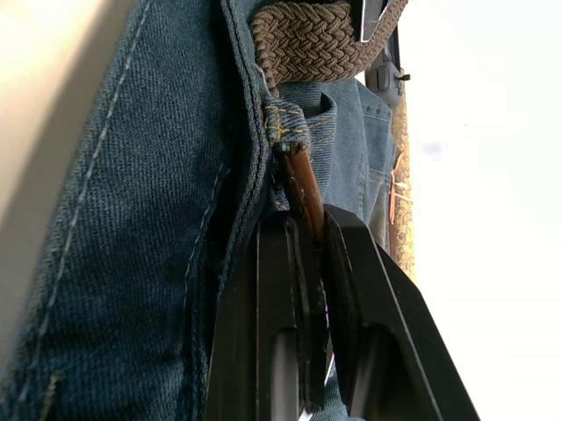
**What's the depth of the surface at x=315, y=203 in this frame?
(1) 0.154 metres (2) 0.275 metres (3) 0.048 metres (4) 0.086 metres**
(4)

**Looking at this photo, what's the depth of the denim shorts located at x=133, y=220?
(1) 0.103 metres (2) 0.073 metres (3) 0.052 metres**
(2)

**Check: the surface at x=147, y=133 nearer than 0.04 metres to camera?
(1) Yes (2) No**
(2)

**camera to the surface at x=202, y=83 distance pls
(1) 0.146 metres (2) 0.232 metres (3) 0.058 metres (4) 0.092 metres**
(4)

